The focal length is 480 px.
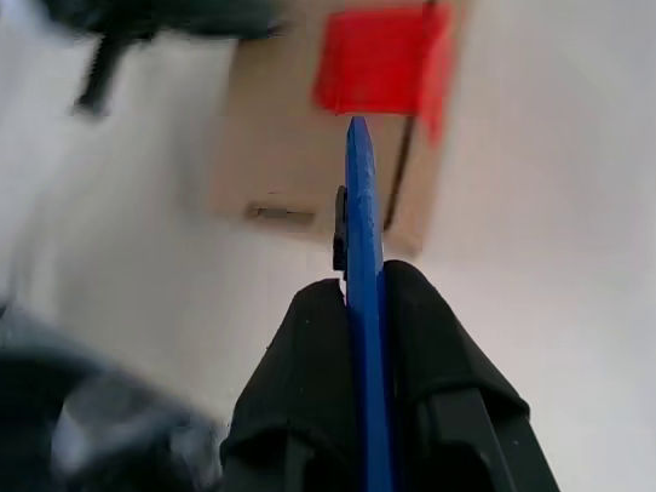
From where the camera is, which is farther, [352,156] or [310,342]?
[352,156]

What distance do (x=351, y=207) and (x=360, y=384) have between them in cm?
4.0

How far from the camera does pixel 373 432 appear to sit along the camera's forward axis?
0.061 meters

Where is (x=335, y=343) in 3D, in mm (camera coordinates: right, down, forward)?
(1, 14, 67)

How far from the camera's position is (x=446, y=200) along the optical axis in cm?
25.4

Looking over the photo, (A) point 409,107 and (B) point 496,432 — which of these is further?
(A) point 409,107

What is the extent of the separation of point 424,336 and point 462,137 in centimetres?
21.0

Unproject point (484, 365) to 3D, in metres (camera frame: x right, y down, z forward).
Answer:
(0.021, 0.016, 0.063)

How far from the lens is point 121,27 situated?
0.667 feet

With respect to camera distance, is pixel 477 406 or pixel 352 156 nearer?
pixel 477 406

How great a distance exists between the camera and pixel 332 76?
0.200m

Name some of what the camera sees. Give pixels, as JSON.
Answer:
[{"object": "tape", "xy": [381, 57]}]

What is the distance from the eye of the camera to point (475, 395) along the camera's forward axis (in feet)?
0.195

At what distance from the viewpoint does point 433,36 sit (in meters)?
0.187

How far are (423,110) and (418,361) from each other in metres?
0.150

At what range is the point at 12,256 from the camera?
0.423 meters

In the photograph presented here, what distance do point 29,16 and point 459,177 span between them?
0.210m

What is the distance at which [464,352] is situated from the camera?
6.3cm
